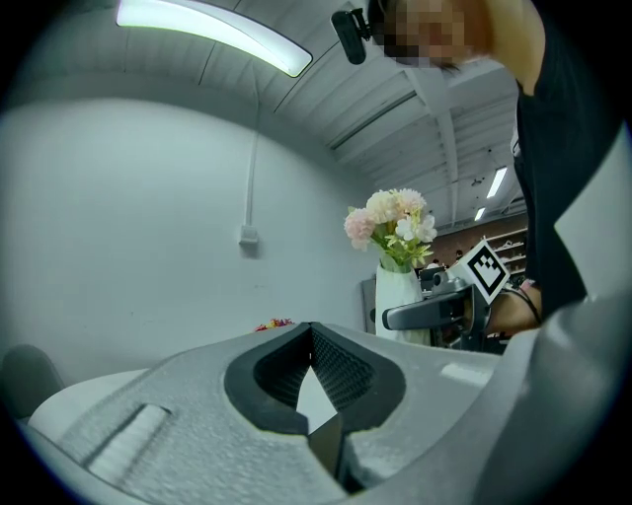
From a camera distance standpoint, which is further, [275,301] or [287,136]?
[287,136]

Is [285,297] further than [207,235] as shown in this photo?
Yes

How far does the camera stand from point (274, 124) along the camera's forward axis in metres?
1.057

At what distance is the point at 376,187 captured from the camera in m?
2.345

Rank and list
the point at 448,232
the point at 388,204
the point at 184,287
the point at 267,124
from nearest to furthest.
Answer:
the point at 388,204 < the point at 184,287 < the point at 267,124 < the point at 448,232

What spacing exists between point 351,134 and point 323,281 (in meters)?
1.640

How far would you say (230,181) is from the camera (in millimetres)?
732

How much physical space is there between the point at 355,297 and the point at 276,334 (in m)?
1.287

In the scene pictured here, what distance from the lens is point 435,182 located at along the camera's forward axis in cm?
230.3

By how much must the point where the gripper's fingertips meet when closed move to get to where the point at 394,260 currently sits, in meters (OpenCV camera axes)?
(0.099, -0.039, 0.079)

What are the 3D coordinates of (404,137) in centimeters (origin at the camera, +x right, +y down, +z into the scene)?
(112.0, -143.1, 146.0)

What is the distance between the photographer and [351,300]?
1.203m

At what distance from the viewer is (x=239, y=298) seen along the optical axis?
64.9 cm

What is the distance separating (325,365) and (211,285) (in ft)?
2.268

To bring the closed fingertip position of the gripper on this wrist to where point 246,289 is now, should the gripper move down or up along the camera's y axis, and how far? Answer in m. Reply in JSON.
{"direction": "down", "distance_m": 0.142}

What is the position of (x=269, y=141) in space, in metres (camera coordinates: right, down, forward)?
(-0.364, -0.844, 0.979)

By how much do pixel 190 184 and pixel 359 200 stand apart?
1.663m

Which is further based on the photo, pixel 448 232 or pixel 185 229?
pixel 448 232

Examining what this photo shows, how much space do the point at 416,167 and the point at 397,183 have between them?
1.504ft

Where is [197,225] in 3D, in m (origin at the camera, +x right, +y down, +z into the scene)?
(-0.553, -0.116, 0.588)

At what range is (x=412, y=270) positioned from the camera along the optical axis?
0.605 feet

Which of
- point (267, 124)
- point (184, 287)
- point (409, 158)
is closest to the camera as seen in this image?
point (184, 287)

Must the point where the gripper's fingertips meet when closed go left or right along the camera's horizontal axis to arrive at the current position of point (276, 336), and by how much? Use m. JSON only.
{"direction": "left", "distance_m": 0.032}

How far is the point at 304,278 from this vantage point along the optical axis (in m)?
0.935

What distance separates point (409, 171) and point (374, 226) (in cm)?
268.6

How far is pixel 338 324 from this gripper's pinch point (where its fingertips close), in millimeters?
1070

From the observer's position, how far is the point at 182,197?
550 millimetres
